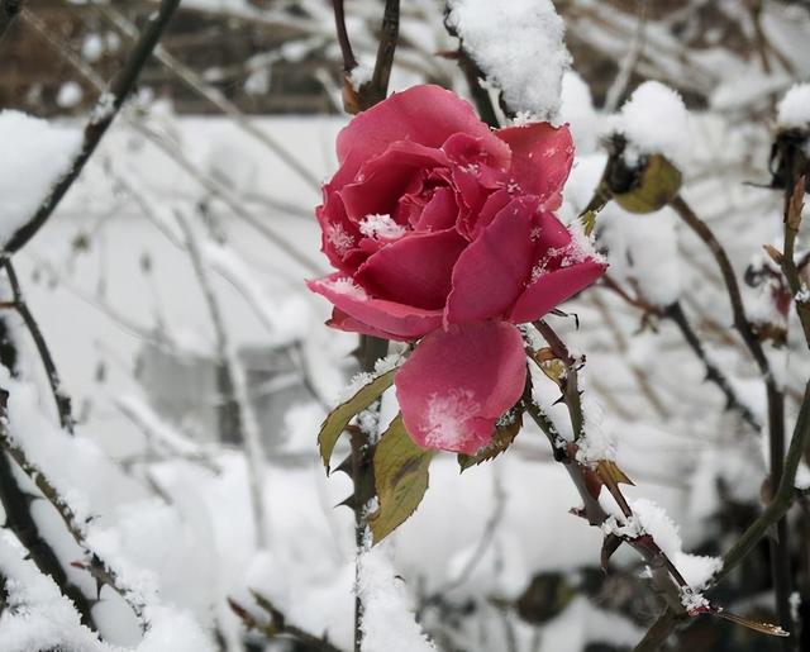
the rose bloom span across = 3.3 inches
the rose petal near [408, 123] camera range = 12.7 inches
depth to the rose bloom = 12.0 inches
